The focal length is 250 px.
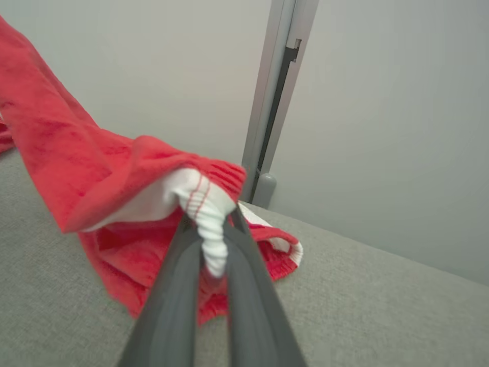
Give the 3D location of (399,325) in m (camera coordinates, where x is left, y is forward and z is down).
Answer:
(-0.113, 0.193, 0.104)

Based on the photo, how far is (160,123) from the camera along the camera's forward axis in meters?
0.562

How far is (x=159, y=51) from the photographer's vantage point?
473mm

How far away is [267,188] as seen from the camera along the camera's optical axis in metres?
0.562

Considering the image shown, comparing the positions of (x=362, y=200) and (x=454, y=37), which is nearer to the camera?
(x=454, y=37)

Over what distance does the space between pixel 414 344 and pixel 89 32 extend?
2.309 feet

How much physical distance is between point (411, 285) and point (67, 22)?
0.749 m

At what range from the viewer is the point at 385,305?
206 millimetres

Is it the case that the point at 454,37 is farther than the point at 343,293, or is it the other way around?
the point at 454,37

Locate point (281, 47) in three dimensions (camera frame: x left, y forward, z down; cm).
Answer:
(-6.2, 41.9, -22.6)

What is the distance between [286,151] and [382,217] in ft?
0.730

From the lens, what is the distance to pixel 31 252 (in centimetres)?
17.3

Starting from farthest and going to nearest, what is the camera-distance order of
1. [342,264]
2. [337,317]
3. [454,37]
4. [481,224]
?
1. [481,224]
2. [454,37]
3. [342,264]
4. [337,317]

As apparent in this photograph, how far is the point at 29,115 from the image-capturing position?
11.7 cm

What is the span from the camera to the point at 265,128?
1.666 feet

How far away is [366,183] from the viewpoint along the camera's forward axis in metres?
0.487

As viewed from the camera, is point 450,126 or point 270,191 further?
point 270,191

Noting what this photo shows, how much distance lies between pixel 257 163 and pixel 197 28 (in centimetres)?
28.5

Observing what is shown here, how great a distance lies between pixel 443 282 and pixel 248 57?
15.90 inches

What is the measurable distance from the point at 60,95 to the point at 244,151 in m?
0.421

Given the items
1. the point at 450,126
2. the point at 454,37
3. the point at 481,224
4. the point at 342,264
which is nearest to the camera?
the point at 342,264

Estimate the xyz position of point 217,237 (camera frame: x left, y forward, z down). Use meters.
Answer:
(0.008, 0.075, 0.016)

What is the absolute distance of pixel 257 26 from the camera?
0.405 metres
